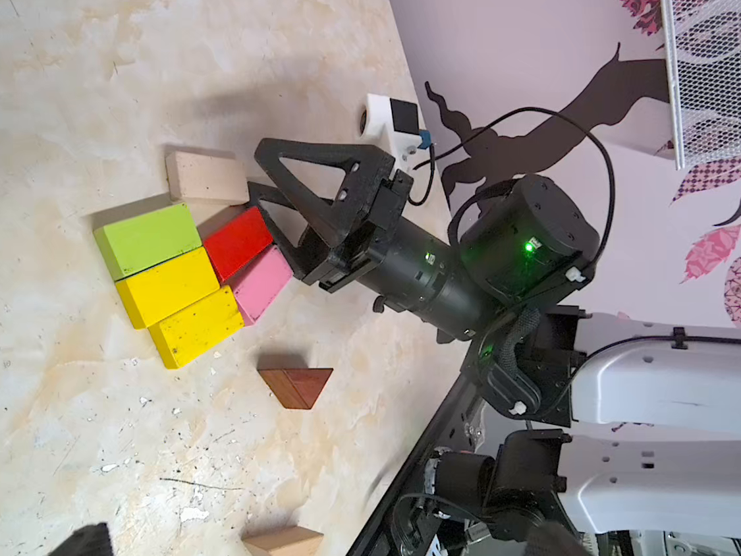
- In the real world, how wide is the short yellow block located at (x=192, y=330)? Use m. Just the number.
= 0.030
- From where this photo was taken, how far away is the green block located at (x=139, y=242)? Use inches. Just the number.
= 10.4
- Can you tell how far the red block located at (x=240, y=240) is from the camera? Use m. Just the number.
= 0.324
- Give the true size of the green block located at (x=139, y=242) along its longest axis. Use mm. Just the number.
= 61
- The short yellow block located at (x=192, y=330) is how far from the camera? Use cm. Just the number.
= 28.5
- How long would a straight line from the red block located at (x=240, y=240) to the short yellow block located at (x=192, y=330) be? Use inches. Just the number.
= 3.0
